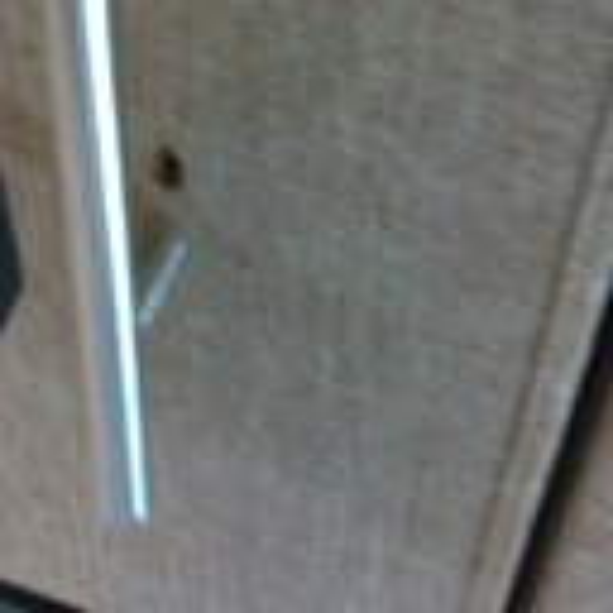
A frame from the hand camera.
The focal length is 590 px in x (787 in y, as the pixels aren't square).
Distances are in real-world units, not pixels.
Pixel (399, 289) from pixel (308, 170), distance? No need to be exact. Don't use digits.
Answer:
One inch
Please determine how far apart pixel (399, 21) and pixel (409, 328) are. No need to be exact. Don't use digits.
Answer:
Two inches
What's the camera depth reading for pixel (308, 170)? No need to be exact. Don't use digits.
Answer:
Five inches
